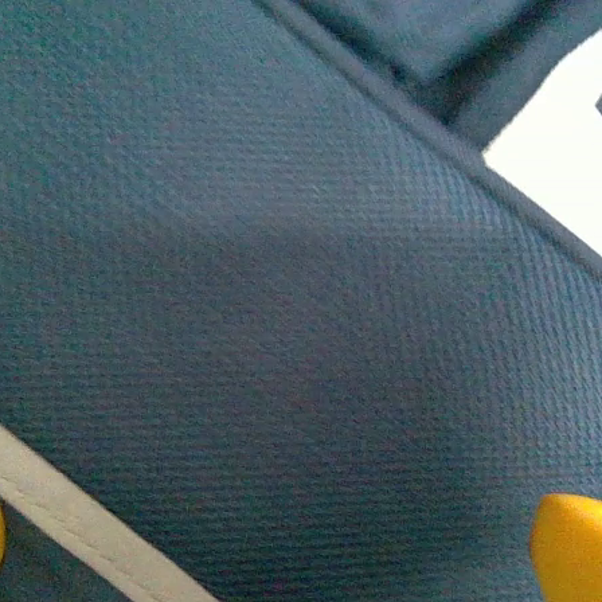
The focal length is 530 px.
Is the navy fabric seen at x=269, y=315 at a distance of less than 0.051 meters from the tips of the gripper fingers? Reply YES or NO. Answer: YES
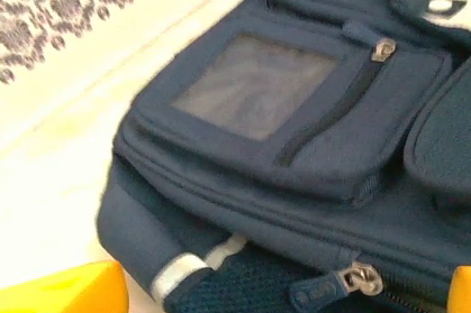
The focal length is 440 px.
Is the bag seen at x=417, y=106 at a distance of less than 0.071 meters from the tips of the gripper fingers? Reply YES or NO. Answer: NO
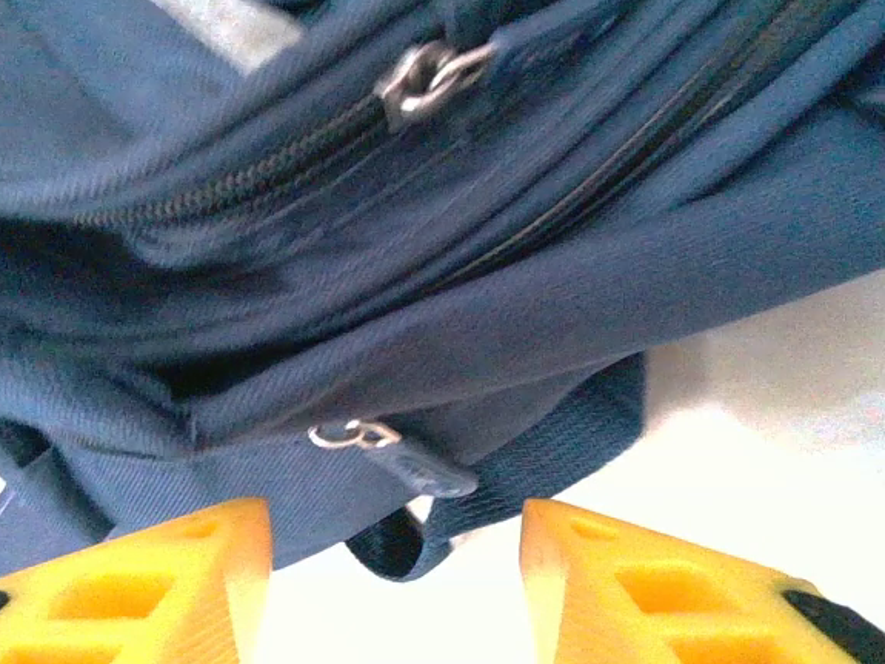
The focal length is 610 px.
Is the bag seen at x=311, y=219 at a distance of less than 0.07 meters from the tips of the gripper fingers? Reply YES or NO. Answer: YES
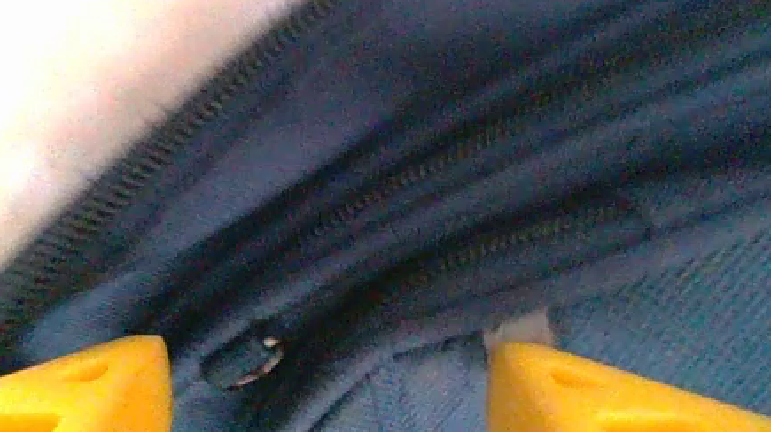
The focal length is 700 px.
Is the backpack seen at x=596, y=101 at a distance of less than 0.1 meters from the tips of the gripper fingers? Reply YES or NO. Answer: YES
